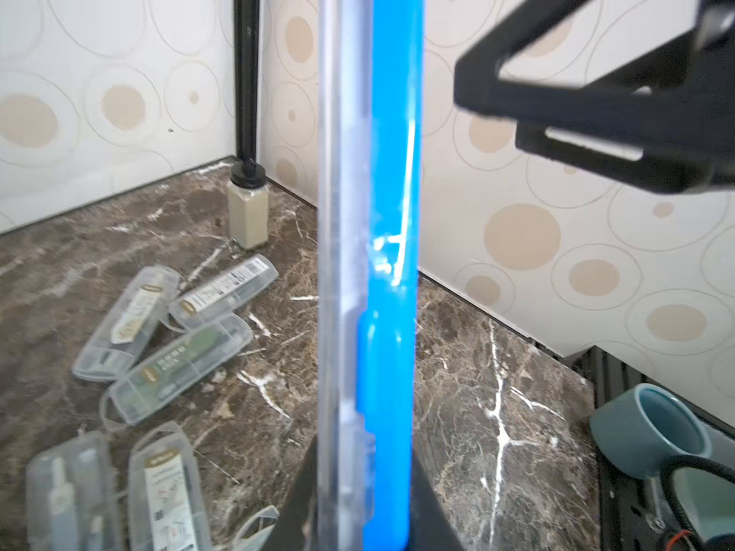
If you stretched a string from the point at (308, 375) straight to the point at (408, 395), how long would it be? Don't use digits.
thirty centimetres
From the camera's point of view, is the point at (457, 418) or the point at (132, 381) farther away?
the point at (457, 418)
Straight-line distance, the point at (550, 465) to the point at (457, 418)? Don't use digits.
eleven centimetres
